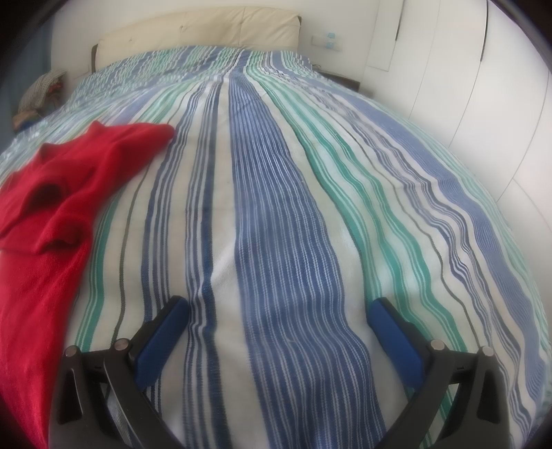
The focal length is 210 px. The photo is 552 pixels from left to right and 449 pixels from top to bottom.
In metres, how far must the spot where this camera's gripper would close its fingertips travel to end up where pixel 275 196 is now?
0.065

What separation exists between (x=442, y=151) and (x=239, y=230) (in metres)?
0.322

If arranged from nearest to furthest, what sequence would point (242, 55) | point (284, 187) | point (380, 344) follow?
point (380, 344) → point (284, 187) → point (242, 55)

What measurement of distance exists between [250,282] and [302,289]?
25 mm

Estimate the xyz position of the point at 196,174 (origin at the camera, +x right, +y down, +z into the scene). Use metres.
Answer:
(-0.062, -0.047, 0.149)

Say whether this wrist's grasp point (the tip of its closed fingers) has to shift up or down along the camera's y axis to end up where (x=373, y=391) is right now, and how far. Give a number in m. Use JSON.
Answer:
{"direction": "down", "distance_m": 0.034}

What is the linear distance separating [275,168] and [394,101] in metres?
1.463

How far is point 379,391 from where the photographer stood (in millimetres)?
70

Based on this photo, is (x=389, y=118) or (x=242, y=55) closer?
(x=389, y=118)

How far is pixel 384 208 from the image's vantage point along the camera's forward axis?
0.469ft

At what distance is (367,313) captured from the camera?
96 mm

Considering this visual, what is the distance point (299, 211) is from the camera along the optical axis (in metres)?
0.134

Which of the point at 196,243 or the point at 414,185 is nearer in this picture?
the point at 196,243

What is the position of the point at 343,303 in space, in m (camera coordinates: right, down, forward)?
(0.032, 0.033, 0.097)

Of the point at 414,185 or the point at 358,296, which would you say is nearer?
the point at 358,296

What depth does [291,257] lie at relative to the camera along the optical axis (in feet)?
0.362

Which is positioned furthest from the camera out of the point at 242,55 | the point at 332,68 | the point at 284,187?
the point at 332,68

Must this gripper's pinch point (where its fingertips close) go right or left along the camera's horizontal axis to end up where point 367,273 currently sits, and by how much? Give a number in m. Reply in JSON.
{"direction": "right", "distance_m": 0.049}

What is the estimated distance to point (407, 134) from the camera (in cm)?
24.0

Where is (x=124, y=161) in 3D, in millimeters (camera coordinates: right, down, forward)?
(-120, -58, 127)

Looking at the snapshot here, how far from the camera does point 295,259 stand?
4.31 inches

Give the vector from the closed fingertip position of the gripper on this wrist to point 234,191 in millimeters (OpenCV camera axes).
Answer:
(-30, -67, 12)

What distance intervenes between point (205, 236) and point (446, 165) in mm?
297

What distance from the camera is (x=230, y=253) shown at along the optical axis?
108mm

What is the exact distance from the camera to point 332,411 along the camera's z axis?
0.216 feet

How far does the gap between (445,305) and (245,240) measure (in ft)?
0.427

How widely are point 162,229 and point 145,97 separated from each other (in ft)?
1.295
